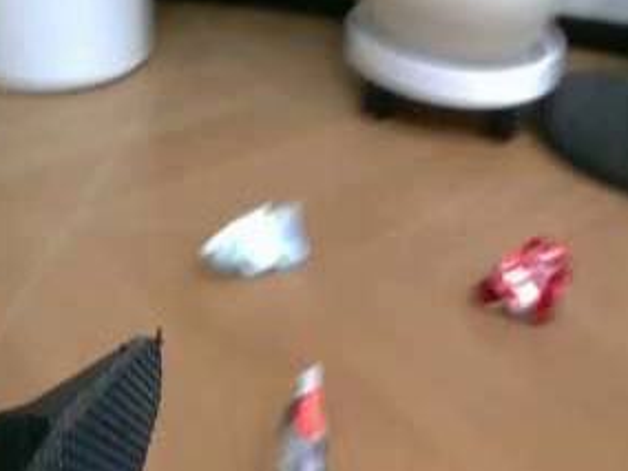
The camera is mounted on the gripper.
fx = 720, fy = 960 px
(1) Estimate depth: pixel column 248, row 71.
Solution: About 145.0cm.
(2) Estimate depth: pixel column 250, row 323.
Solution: About 86.1cm.
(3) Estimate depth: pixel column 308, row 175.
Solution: About 114.1cm.
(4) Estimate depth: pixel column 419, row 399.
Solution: About 77.2cm.
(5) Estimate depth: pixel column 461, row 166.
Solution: About 119.6cm.
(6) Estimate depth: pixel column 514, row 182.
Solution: About 116.9cm.
